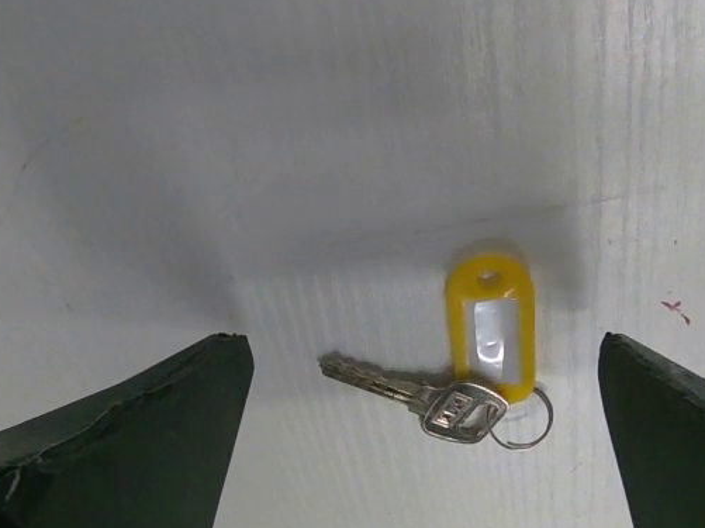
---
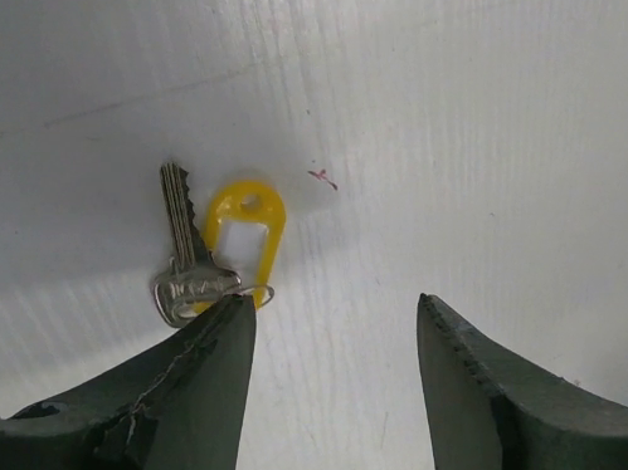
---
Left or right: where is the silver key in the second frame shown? Left.
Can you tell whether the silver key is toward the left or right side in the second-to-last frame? Right.
